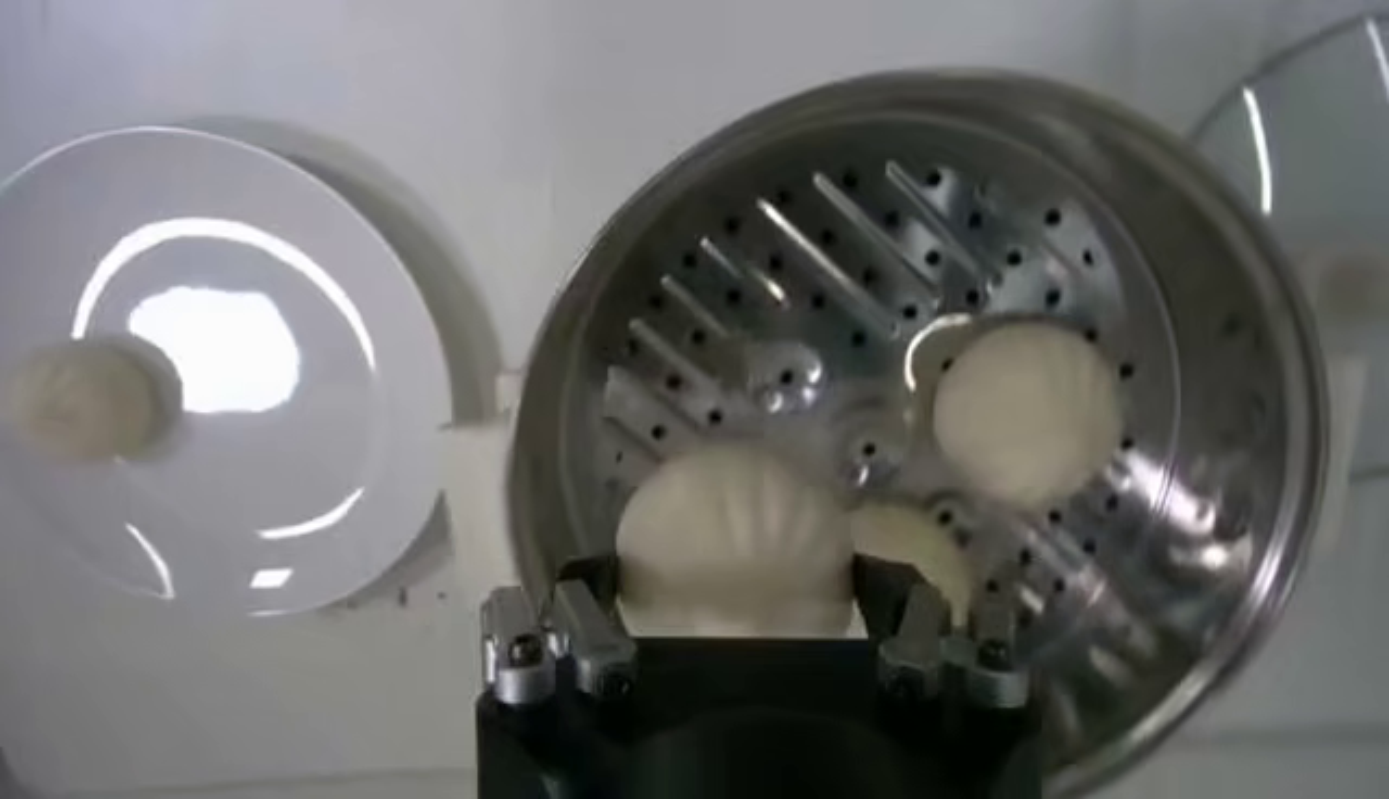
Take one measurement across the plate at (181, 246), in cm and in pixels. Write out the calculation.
Actual size ≈ 32.1 cm
Edge pixels: (225, 140), (225, 611)
Size in the image = 611 - 140 = 471 px
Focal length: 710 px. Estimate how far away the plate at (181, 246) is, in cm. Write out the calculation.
Distance from the camera = focal length × actual size / size in the image = 710 × 32.1 / 471 = 48.4 cm
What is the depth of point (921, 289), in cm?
31.1
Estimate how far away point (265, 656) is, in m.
0.525
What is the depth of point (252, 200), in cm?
43.0
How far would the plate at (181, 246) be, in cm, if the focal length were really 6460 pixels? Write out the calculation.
Distance from the camera = focal length × actual size / size in the image = 6460 × 32.1 / 471 = 440.3 cm
